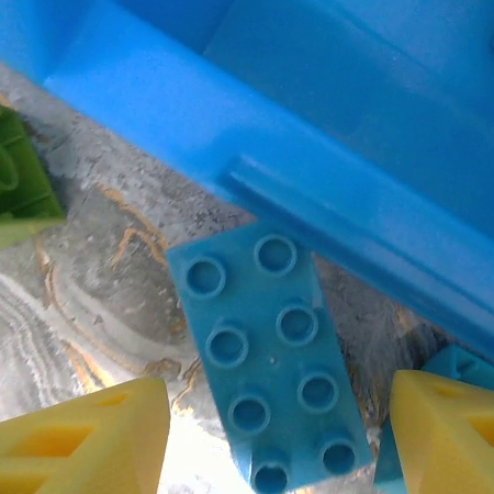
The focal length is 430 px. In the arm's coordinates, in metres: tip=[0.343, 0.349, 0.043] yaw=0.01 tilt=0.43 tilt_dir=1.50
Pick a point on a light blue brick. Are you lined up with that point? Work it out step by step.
Light blue brick: pixel (268, 351)
Spot straight below the gripper: (279, 388)
Gap right in the picture ≈ -0.002 m
Gap up in the picture ≈ 0.009 m
Picture right, in the arm's axes = (cos(yaw), sin(yaw)) = (cos(0.01), sin(0.01)) = (1.000, 0.010)
Picture up, in the arm's axes = (-sin(yaw), cos(yaw)) = (-0.010, 1.000)
Move = gap right × picture right + gap up × picture up = -0.002 × (1.000, 0.010) + 0.009 × (-0.010, 1.000) = (-0.002, 0.009) m
Target = tip + move = (0.343, 0.349) + (-0.002, 0.009) = (0.341, 0.358) m
Length of the move = √((-0.002)² + 0.009²) = 0.009 m
Lined up (within 0.02 m)? 0.009 < 0.02, so yes
